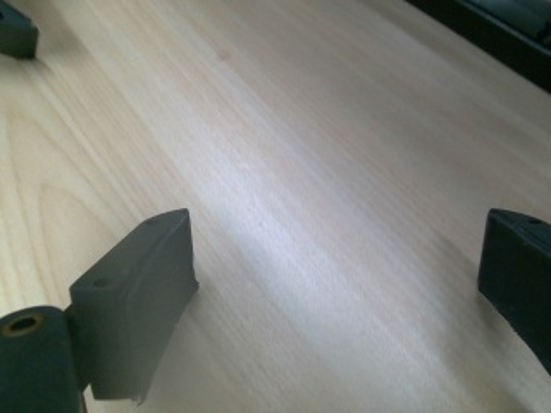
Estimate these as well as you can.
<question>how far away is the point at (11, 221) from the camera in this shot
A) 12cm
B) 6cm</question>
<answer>A</answer>
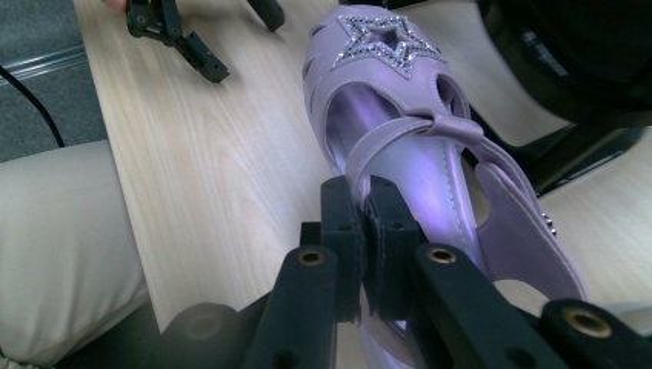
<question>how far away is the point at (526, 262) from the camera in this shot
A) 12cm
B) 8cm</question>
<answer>A</answer>
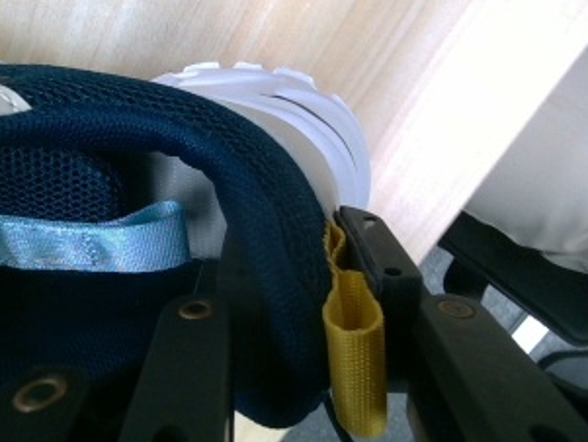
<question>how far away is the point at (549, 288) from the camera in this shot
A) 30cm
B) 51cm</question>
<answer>B</answer>
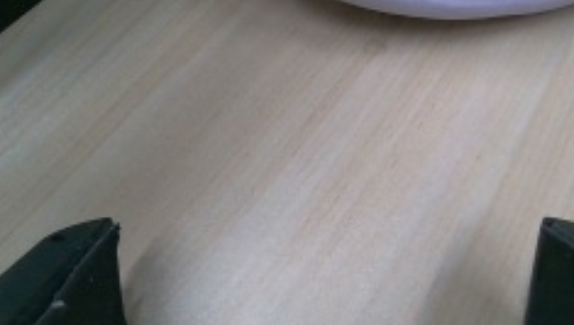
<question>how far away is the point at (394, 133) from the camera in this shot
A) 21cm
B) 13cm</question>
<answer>B</answer>
